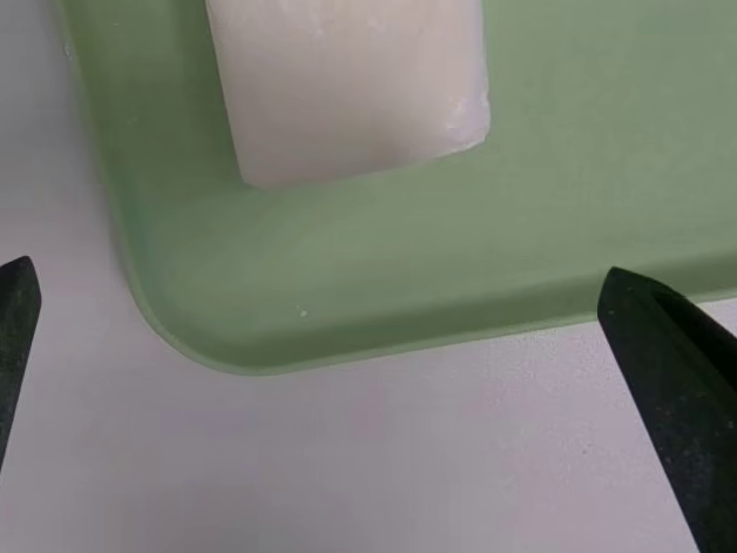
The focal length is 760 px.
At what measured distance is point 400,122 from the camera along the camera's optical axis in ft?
0.577

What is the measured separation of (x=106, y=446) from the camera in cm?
22.7

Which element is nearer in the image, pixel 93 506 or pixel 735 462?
pixel 735 462

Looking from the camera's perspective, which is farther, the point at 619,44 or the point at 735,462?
the point at 619,44

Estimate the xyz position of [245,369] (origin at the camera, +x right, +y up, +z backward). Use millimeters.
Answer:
(-35, -26, -212)

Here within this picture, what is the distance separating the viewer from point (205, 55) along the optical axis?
0.634ft

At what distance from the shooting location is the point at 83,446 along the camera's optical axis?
22.6cm

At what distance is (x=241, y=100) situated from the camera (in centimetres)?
17.3

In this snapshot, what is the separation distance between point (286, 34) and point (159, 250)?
0.073 meters

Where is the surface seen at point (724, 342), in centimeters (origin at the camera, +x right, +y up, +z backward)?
(4.6, -0.9, -10.6)

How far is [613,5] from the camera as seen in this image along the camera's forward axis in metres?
0.200

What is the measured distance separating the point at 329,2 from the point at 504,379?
4.74 inches

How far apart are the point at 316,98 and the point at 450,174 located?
0.051m

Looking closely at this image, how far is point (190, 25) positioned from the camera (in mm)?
191

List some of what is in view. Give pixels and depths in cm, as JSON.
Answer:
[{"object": "white block", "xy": [336, 25], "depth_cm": 16.8}]

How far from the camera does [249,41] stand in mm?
168

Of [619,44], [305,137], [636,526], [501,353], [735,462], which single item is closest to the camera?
[735,462]

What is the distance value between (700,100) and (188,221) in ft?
0.449
